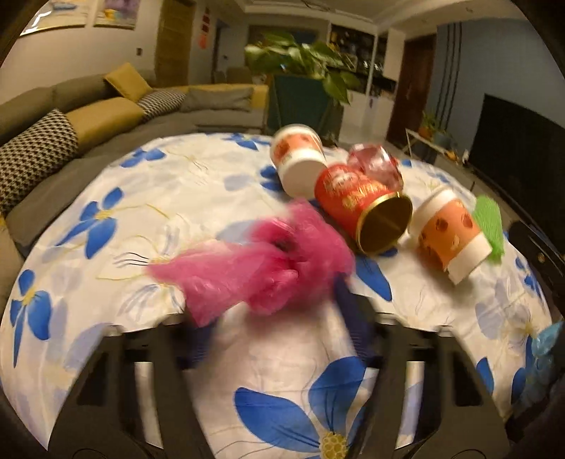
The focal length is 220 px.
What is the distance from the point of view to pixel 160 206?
0.573 ft

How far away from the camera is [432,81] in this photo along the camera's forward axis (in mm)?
2027

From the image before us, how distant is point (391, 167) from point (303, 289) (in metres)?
0.205

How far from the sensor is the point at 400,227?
0.181 meters

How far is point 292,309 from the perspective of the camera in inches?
5.09

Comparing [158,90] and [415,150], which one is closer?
[158,90]

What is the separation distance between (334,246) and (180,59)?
11.194 ft

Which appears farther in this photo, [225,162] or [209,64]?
[209,64]

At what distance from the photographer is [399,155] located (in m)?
2.756

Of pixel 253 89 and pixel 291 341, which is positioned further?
pixel 253 89

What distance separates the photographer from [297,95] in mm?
427

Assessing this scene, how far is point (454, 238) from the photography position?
143mm

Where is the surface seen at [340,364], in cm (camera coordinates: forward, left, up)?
(10.2, -3.5, -8.0)

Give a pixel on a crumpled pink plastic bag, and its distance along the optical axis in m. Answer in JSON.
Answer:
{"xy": [254, 268], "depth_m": 0.096}

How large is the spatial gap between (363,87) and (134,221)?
5020 mm

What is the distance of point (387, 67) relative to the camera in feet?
9.643

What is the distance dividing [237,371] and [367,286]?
0.365 ft

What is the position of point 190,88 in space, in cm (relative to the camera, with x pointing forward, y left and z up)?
(162.7, 85.7, 131.0)
